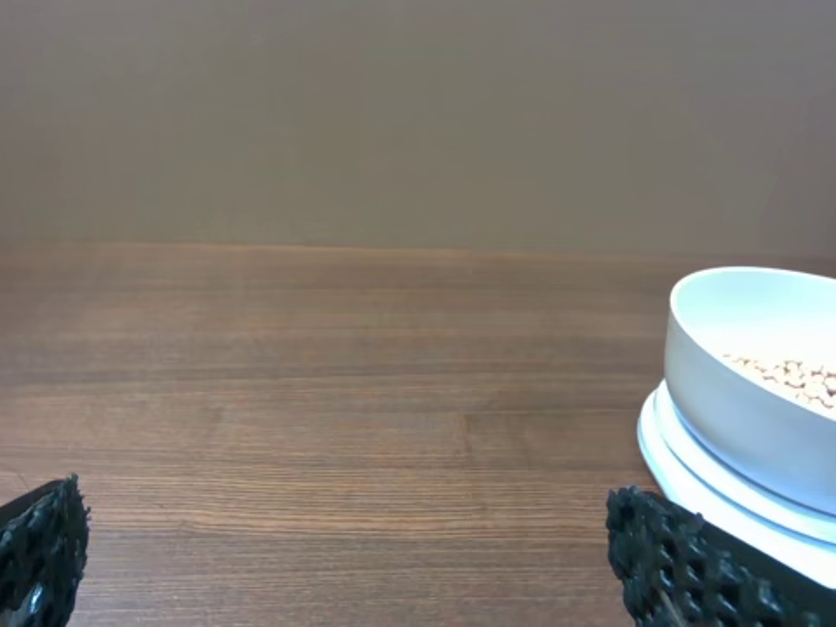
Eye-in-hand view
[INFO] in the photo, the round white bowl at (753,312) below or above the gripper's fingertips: above
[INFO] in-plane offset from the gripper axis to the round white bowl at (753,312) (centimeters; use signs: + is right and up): [+24.8, -8.3]
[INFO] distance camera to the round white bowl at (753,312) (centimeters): 35.5
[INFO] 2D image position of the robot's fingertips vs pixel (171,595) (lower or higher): higher
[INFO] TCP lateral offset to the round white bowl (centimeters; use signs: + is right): +24.8
